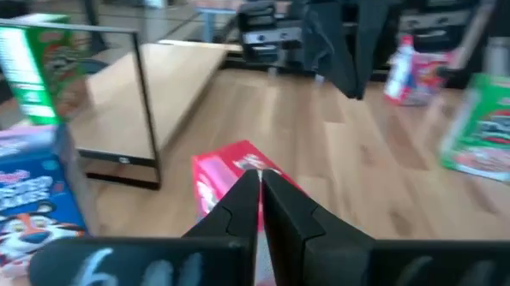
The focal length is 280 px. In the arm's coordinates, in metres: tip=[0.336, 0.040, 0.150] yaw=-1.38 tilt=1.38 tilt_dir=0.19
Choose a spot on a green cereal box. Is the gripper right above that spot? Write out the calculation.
Green cereal box: at (34, 50)
Where the gripper would land: below the image
Gap right in the image: about -0.230 m
Gap up in the image: about 0.217 m
Image right, in the arm's axes = (cos(yaw), sin(yaw)) = (cos(-1.38), sin(-1.38)) = (0.190, -0.982)
Image up, in the arm's axes = (-sin(yaw), cos(yaw)) = (0.982, 0.190)
Move = gap right * image right + gap up * image up = -0.230 * (0.190, -0.982) + 0.217 * (0.982, 0.190) = (0.169, 0.267) m
Goal = tip + move = (0.336, 0.040) + (0.169, 0.267) = (0.505, 0.307) m
Distance to move = sqrt(0.169^2 + 0.267^2) = 0.316 m
Lined up (within 0.02 m)? 0.316 >= 0.02, so no
